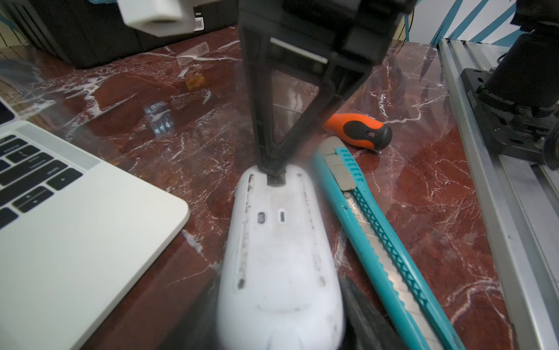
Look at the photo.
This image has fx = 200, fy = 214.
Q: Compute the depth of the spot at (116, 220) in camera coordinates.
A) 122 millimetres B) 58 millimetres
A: A
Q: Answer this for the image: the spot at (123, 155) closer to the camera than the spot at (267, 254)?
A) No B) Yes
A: A
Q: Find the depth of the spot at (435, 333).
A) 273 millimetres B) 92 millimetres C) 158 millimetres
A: B
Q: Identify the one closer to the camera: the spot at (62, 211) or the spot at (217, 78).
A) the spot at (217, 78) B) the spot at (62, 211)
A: B
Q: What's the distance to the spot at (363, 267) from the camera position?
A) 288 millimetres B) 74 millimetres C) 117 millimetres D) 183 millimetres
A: C
